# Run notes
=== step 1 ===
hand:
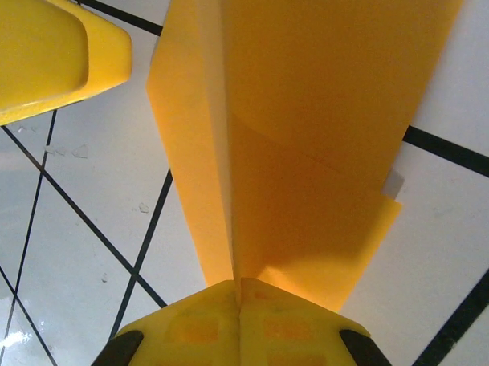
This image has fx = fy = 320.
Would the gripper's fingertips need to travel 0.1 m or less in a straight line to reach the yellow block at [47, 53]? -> Yes
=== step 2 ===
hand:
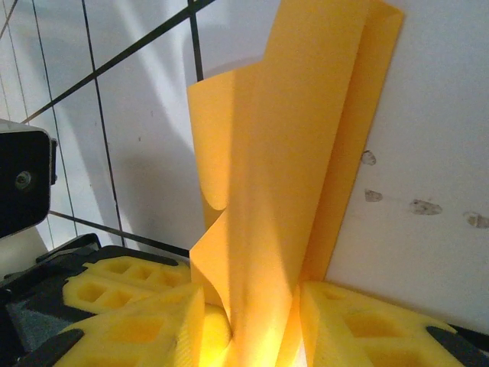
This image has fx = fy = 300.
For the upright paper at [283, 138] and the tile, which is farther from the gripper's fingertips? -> The tile
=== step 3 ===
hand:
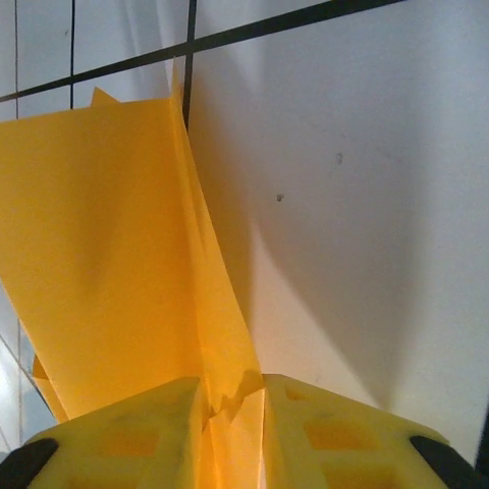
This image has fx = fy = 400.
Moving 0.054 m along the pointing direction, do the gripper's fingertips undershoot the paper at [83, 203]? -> No
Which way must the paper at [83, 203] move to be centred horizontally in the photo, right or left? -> Right
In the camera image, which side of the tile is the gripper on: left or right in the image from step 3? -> Right
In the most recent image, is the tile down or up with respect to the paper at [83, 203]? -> Up
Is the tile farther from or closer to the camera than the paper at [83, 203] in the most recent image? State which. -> Farther
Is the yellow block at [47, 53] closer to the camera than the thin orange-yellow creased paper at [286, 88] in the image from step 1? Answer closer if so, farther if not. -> Closer
